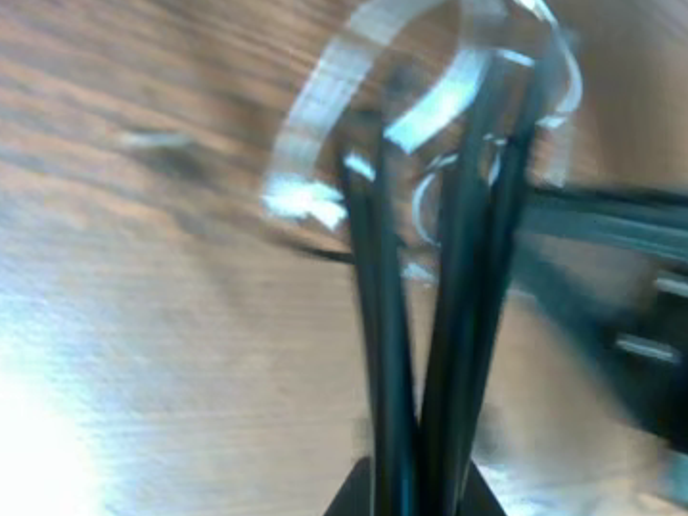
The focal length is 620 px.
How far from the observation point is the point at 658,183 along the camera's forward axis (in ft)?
1.53

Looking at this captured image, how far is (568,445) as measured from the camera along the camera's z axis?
468 millimetres

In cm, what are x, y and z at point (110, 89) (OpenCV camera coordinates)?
(-8.9, -6.4, 25.1)

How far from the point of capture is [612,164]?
42.9cm

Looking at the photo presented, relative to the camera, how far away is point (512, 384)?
16.38 inches

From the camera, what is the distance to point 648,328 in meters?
0.17

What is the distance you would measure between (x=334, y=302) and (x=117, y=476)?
127 millimetres

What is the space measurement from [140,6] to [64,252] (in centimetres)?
9.9

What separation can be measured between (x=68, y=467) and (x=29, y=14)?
0.18 meters

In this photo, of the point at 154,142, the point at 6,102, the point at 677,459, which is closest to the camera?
the point at 677,459

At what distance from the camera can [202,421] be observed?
0.30 meters

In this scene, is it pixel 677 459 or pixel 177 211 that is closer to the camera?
pixel 677 459

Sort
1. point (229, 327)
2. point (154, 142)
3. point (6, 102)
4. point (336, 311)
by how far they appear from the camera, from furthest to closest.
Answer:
1. point (336, 311)
2. point (229, 327)
3. point (154, 142)
4. point (6, 102)

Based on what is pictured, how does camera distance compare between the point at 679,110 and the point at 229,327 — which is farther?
the point at 679,110

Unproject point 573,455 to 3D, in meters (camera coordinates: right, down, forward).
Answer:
(0.184, 0.158, 0.476)

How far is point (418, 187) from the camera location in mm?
339

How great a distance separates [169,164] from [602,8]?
29.8 centimetres

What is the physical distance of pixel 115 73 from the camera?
251 mm

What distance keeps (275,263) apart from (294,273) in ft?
0.04

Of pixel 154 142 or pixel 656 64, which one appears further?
pixel 656 64

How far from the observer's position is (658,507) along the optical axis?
57.6 centimetres

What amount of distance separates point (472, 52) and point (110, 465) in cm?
27.4

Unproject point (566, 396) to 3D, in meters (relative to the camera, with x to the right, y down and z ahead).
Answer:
(0.169, 0.105, 0.453)
